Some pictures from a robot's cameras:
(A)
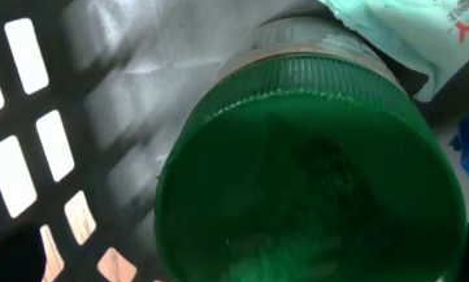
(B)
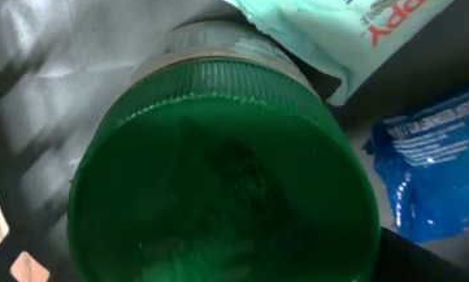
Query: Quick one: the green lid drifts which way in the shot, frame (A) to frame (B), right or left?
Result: left
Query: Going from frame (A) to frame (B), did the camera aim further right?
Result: yes
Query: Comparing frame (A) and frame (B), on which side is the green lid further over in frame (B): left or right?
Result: left
